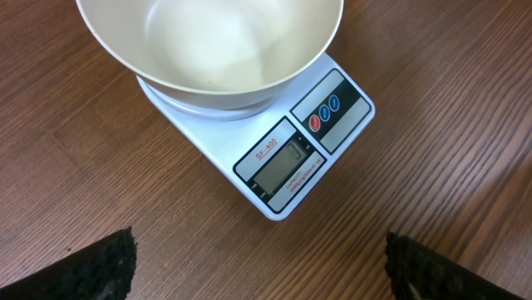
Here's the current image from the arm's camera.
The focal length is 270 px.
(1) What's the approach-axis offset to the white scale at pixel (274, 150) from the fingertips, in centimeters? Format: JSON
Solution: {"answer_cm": 14}
